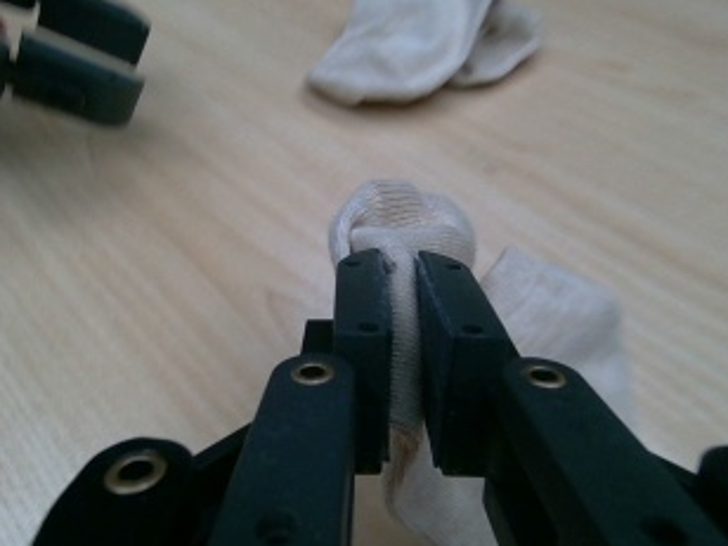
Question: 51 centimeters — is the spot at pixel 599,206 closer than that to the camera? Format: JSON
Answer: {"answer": true}

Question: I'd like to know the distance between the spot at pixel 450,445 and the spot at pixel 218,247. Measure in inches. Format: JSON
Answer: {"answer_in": 5.2}

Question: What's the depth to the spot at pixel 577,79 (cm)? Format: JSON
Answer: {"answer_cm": 26.1}

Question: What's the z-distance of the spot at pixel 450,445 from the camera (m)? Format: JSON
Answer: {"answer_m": 0.081}

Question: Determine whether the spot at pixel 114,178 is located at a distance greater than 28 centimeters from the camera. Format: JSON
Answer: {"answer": false}

